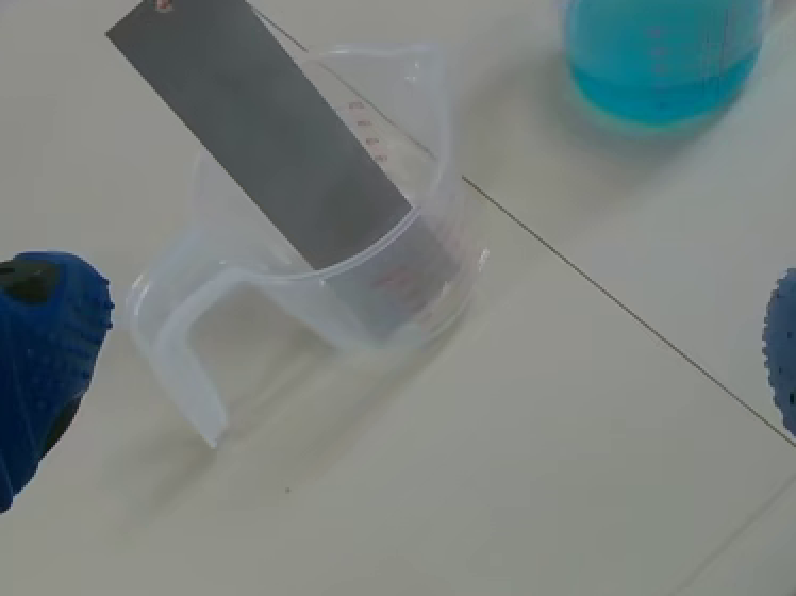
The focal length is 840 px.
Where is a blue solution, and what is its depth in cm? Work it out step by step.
Position in the image: (662, 54)
Endpoints: (569, 58), (760, 37)
Apparent size = √((760 − 569)² + (58 − 37)²) = 192 px
Physical size ≈ 7.2 cm
Distance = focal length × physical size ÷ apparent size = 840 × 7.2 ÷ 192 = 31.5 cm
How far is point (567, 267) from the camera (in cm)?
33.1
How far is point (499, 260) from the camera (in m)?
0.343
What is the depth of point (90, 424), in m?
0.363
